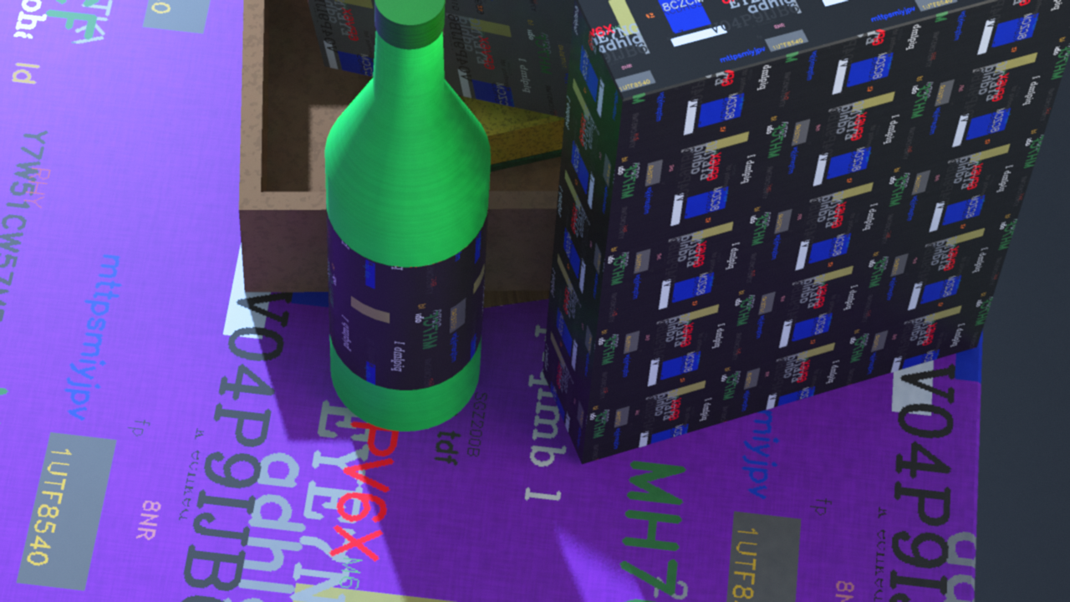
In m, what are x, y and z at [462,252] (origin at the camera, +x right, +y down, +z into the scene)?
(-0.034, -0.022, 1.397)

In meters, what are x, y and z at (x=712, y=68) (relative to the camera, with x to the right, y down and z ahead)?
(0.074, -0.097, 1.261)

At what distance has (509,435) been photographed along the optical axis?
59.66 inches

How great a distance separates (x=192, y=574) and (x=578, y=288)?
23.9 cm

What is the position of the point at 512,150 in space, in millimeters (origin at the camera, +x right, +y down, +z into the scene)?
(-12, -79, 1586)

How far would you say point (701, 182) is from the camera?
1326mm

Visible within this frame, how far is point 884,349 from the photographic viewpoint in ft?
4.986

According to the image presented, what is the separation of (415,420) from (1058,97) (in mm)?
1396

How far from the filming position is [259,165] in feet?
4.942

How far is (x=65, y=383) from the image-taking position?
152.1cm

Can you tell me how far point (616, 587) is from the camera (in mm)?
1471

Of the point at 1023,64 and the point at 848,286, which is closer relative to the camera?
the point at 1023,64

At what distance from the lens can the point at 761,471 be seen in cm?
151.0

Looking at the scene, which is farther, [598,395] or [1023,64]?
[598,395]

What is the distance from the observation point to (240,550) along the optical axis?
1473mm

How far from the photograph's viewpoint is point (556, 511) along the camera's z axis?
1493mm

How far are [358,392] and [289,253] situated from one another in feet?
0.274

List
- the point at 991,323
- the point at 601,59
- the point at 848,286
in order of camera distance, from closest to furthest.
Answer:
the point at 601,59 → the point at 848,286 → the point at 991,323

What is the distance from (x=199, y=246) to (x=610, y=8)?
1.216 ft

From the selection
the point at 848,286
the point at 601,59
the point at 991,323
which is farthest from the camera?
the point at 991,323

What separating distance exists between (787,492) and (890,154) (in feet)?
0.713

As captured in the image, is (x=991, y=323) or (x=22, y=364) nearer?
(x=22, y=364)

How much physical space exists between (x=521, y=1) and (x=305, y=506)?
271 mm
